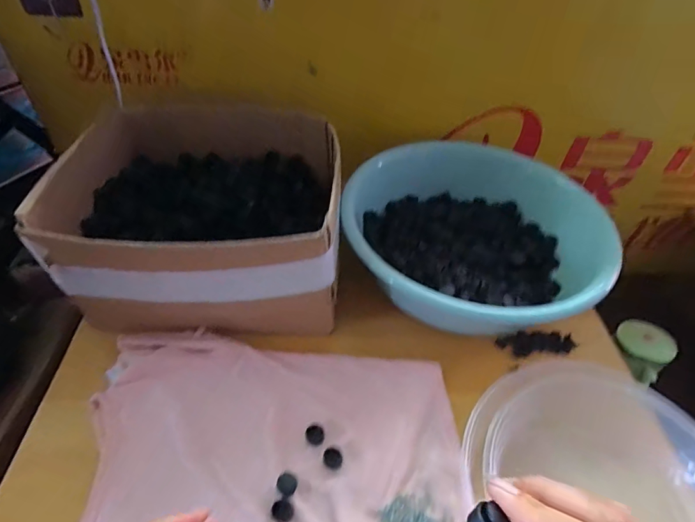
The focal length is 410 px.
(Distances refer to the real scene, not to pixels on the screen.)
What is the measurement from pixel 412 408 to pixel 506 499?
0.207m

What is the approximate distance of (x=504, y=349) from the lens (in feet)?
1.478

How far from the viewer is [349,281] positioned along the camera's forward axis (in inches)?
17.85

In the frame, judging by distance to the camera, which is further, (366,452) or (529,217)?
(529,217)

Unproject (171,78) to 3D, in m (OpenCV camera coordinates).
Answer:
(-0.227, -0.236, 0.534)

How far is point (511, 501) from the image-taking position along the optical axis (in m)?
0.183

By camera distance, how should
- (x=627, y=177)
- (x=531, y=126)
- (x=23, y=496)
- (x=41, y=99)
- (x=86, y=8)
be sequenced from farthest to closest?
(x=627, y=177)
(x=531, y=126)
(x=41, y=99)
(x=86, y=8)
(x=23, y=496)

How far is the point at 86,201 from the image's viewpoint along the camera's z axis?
17.42 inches

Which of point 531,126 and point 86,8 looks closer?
point 86,8

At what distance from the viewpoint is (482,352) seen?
450 mm

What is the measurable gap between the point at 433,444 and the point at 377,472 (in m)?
0.057

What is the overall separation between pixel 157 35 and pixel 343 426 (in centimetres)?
49.1

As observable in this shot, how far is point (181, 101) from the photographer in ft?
1.798

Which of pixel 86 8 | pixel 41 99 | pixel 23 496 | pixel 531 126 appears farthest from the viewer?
pixel 531 126

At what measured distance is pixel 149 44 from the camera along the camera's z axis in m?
0.499

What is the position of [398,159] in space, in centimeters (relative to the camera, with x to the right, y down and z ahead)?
(6.4, -12.7, 52.0)

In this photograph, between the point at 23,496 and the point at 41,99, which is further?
the point at 41,99

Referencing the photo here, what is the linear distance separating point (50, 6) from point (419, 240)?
0.499m

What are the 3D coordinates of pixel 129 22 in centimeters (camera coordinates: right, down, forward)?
(-25.1, -27.4, 47.4)

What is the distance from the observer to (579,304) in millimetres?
380

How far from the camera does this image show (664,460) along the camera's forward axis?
0.360 metres

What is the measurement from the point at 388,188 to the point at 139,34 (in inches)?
13.83

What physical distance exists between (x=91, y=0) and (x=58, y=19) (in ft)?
0.213
